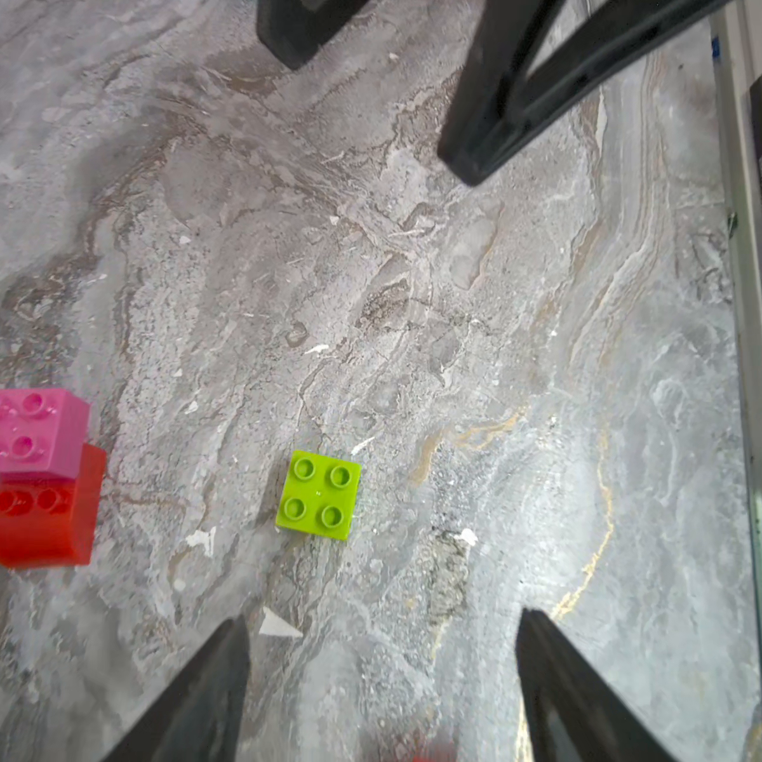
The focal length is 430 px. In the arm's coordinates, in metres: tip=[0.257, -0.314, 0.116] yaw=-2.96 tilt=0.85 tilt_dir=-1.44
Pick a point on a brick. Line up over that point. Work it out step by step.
Brick: at (320, 493)
Spot straight below the gripper: (371, 601)
Offset right in the image: about -0.024 m
Offset up in the image: about 0.042 m
Image right, in the arm's axes = (cos(yaw), sin(yaw)) = (cos(-2.96), sin(-2.96)) = (-0.984, -0.181)
Image up, in the arm's axes = (-sin(yaw), cos(yaw)) = (0.181, -0.984)
Move = offset right * image right + offset up * image up = -0.024 * (-0.984, -0.181) + 0.042 * (0.181, -0.984) = (0.031, -0.037) m
New position = tip + move = (0.257, -0.314) + (0.031, -0.037) = (0.288, -0.351) m
Length of the move = sqrt(0.031^2 + (-0.037)^2) = 0.048 m
Already lined up (within 0.02 m)? 0.048 >= 0.02, so no
